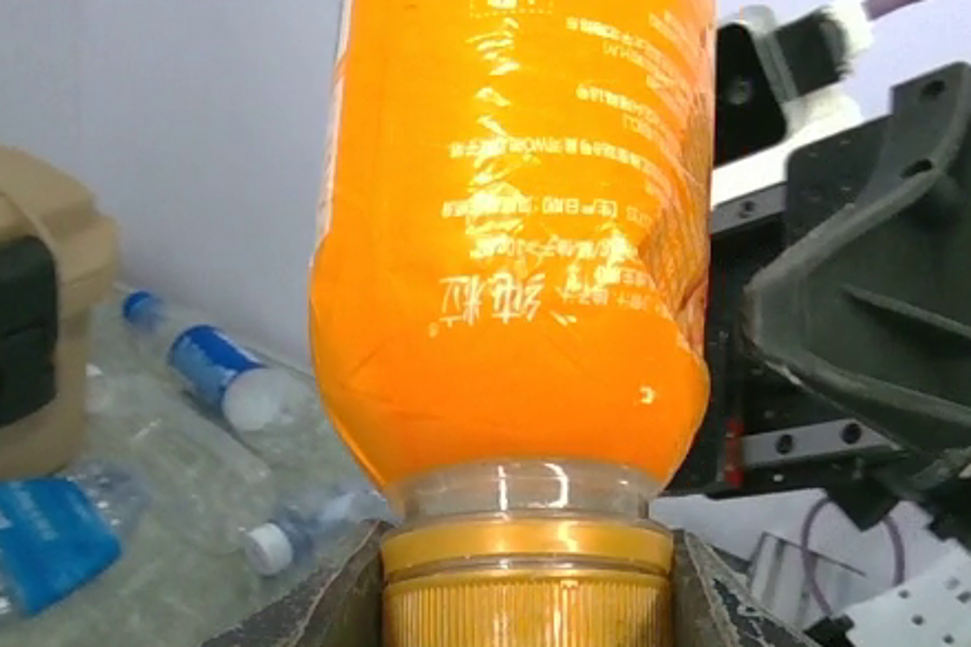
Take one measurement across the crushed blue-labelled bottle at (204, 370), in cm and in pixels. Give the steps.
Physical span ~ 5.5 cm
Edges: (190, 394), (226, 333)
Span in the image = sqrt((226 - 190)**2 + (394 - 333)**2) = 71 px
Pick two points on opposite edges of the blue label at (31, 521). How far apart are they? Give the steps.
Physical span ~ 8.1 cm
Edges: (2, 482), (80, 586)
Span in the image = sqrt((80 - 2)**2 + (586 - 482)**2) = 130 px
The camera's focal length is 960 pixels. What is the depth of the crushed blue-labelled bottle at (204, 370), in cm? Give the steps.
Distance from the camera = focal length * physical span / span in the image = 960 * 5.5 / 71 = 74.4 cm
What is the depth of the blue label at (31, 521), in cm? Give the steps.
Distance from the camera = focal length * physical span / span in the image = 960 * 8.1 / 130 = 59.8 cm
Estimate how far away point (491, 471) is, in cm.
12.4
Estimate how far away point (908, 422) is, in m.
0.21
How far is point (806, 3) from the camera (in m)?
0.64
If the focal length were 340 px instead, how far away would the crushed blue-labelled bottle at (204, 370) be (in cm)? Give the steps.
Distance from the camera = focal length * physical span / span in the image = 340 * 5.5 / 71 = 26.3 cm
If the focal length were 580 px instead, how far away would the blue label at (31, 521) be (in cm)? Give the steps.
Distance from the camera = focal length * physical span / span in the image = 580 * 8.1 / 130 = 36.1 cm
